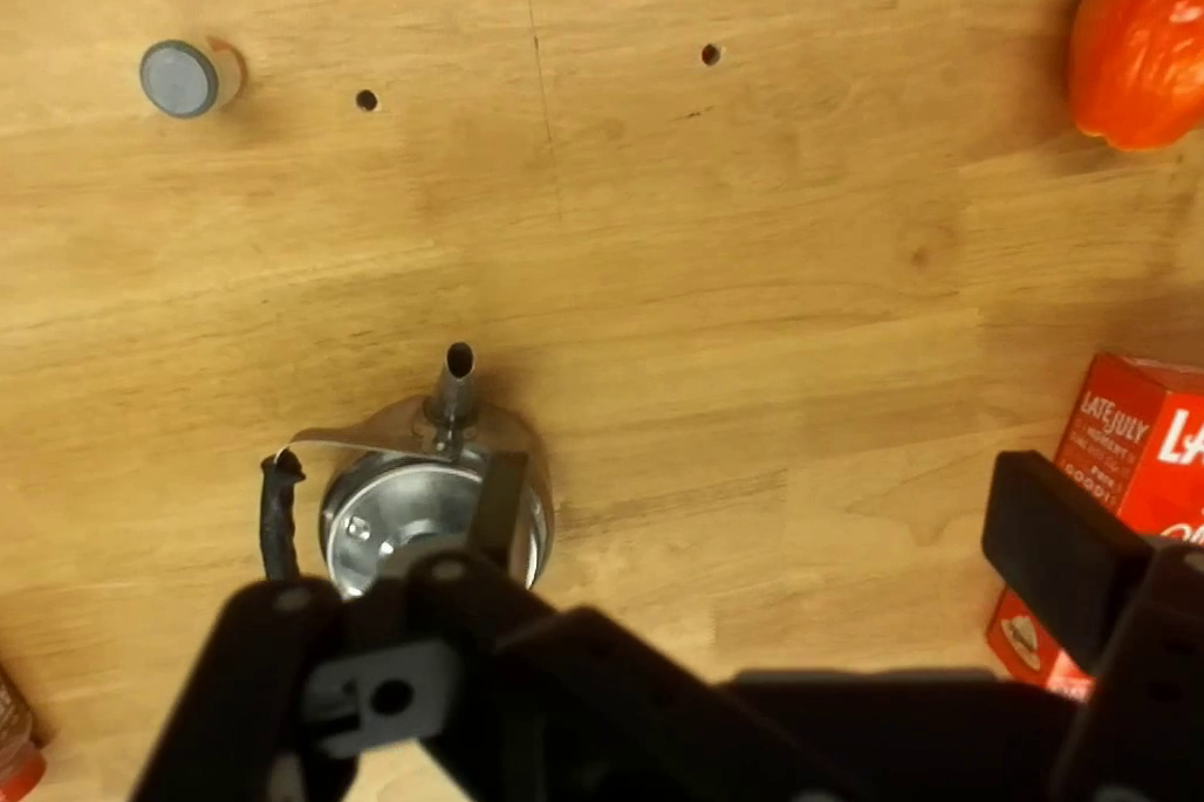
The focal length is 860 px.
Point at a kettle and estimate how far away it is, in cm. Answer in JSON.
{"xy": [418, 456], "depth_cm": 37.7}
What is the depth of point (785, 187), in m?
0.421
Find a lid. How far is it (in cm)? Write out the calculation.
Pixel: (179, 77)
Endpoints: (154, 103), (203, 55)
Apparent span = √((203 − 154)² + (103 − 55)²) = 69 px
True span ≈ 2.7 cm
Depth = focal length × true span ÷ apparent span = 860 × 2.7 ÷ 69 = 33.7 cm
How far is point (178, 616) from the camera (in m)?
0.481
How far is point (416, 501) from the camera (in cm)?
37.9
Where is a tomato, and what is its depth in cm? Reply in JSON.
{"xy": [1174, 25], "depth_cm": 35.0}
